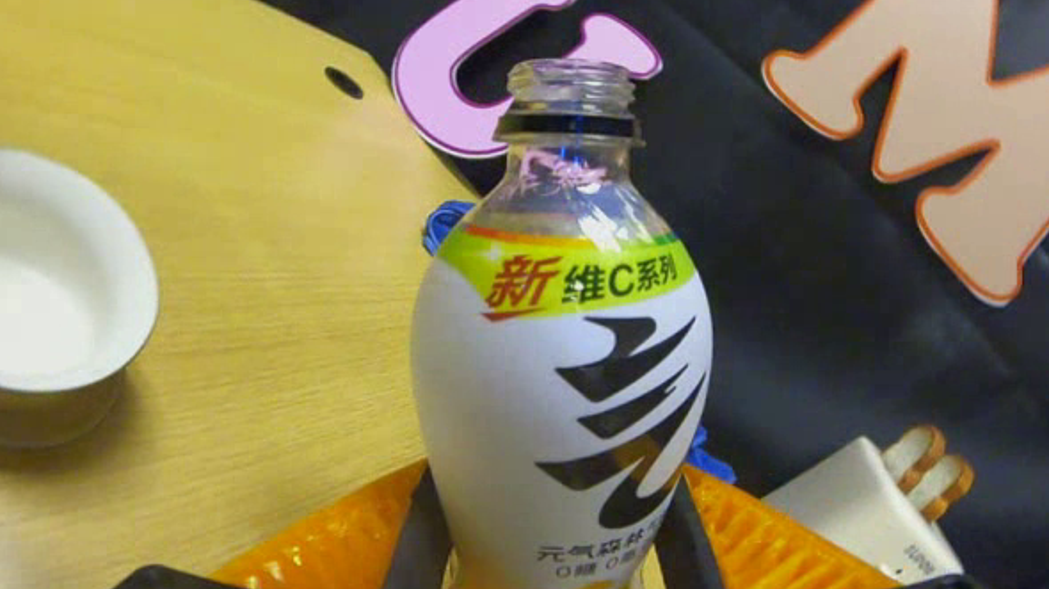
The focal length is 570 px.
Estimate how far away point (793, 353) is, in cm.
53.8
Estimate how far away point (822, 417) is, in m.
0.52
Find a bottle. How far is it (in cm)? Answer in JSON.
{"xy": [566, 314], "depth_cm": 8.9}
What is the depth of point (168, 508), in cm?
14.7
